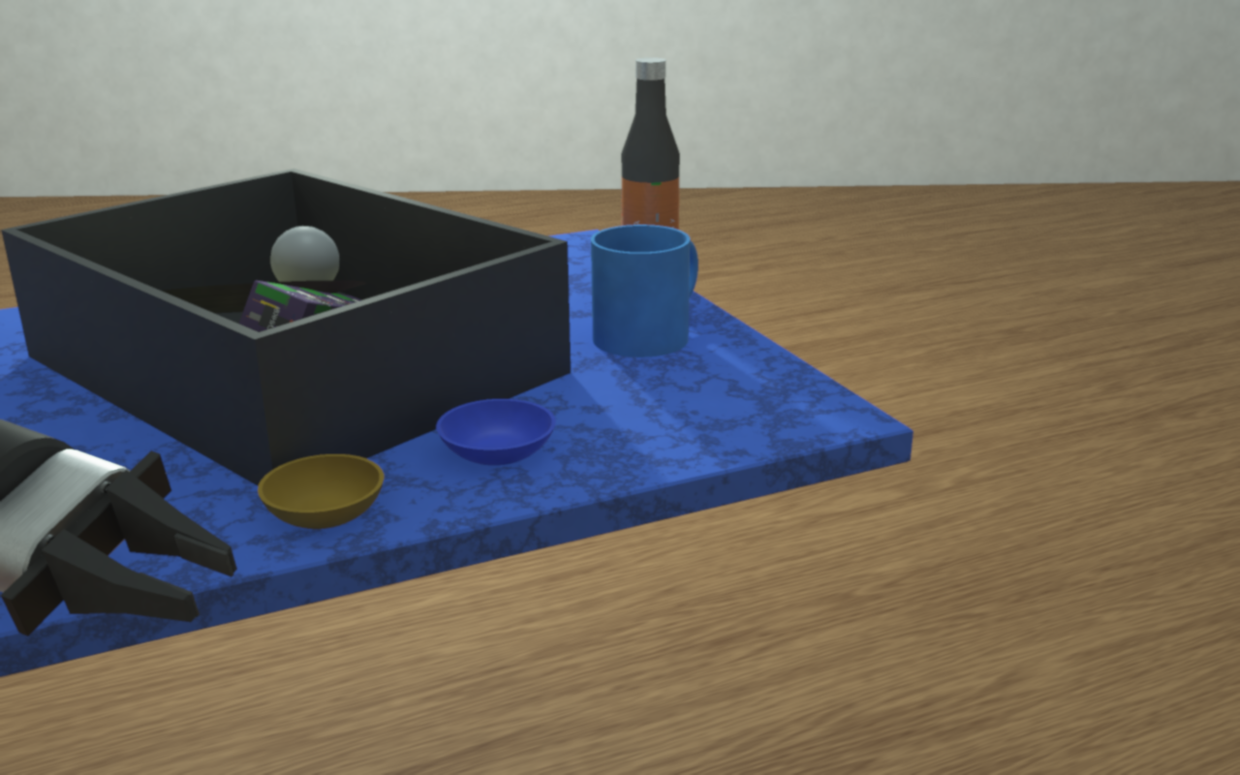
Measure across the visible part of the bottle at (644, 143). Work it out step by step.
True span ≈ 5.0 cm
Endpoints: (625, 143), (675, 143)
Span in the image = 675 - 625 = 50 px
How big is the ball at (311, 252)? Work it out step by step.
True span ≈ 5.4 cm
Endpoints: (271, 254), (337, 252)
Span in the image = √((337 - 271)² + (254 - 252)²) = 66 px
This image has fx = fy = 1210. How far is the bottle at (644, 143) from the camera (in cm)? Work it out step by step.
Depth = focal length × true span / span in the image = 1210 × 5.0 / 50 = 121.0 cm
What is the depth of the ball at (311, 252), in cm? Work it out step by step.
Depth = focal length × true span / span in the image = 1210 × 5.4 / 66 = 99.0 cm
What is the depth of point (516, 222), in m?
3.750
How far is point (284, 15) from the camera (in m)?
3.867
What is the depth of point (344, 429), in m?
0.893
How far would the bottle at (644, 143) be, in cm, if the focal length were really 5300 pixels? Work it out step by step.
Depth = focal length × true span / span in the image = 5300 × 5.0 / 50 = 530.0 cm
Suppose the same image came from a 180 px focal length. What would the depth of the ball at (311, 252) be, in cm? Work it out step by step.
Depth = focal length × true span / span in the image = 180 × 5.4 / 66 = 14.7 cm
